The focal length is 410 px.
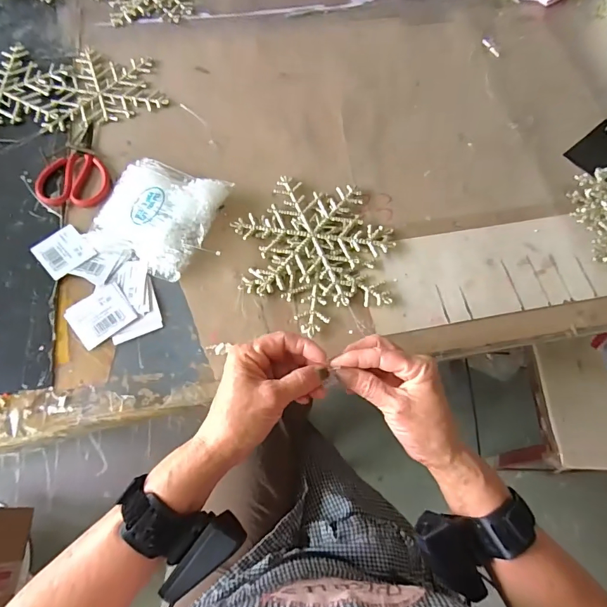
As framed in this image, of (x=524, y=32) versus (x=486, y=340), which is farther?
(x=524, y=32)

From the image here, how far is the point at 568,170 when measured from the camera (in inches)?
21.27

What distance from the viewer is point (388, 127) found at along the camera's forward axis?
57.8 cm

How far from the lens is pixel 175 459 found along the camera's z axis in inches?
12.31

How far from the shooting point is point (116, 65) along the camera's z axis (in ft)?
1.988

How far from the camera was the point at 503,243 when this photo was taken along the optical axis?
495 millimetres

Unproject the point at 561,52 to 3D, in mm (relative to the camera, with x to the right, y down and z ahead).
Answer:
(400, -389, 641)

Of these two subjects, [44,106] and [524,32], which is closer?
[44,106]

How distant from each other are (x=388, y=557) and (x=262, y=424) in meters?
0.258

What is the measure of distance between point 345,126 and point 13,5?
572mm

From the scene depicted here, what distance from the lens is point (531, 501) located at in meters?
1.007

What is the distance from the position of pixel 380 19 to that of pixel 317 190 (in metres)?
0.371

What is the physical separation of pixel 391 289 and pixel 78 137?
17.76 inches

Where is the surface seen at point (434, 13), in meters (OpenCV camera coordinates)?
(0.217, -0.478, 0.681)

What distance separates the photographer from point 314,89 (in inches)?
23.64

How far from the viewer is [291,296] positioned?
1.489 feet

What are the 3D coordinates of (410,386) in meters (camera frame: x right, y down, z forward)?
(0.089, 0.069, 0.343)

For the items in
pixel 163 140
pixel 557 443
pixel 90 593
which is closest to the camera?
pixel 90 593

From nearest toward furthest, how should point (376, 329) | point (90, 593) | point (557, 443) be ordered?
point (90, 593) → point (376, 329) → point (557, 443)

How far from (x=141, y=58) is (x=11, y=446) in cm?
55.0

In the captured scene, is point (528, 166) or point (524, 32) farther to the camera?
point (524, 32)

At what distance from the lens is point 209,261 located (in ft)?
1.552

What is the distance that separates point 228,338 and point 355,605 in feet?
0.858
